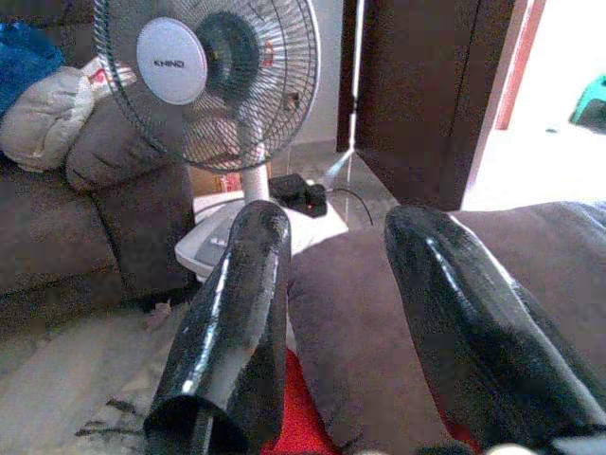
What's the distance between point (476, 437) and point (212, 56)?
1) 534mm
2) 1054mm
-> 1)
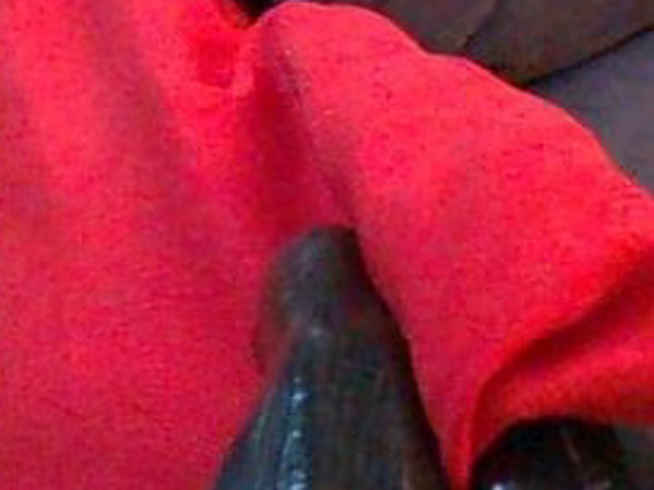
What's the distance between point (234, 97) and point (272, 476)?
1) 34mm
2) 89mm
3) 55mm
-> 2)
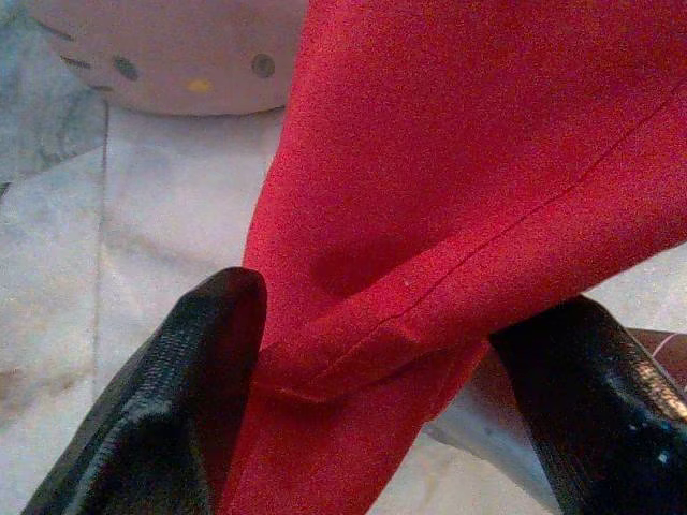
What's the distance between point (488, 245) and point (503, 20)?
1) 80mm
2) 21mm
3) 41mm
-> 3)
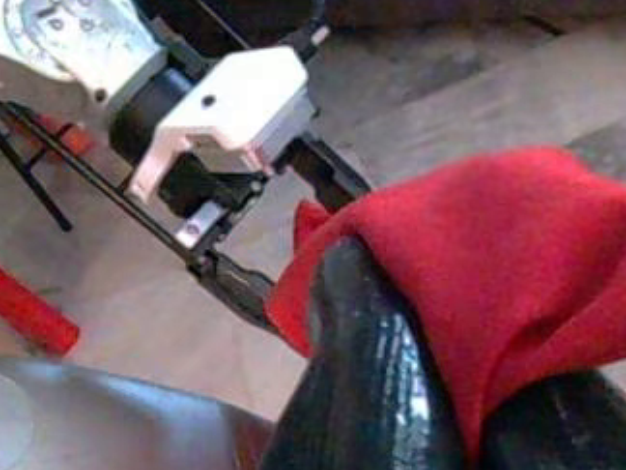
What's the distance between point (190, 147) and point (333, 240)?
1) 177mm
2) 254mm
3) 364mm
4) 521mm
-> 2)
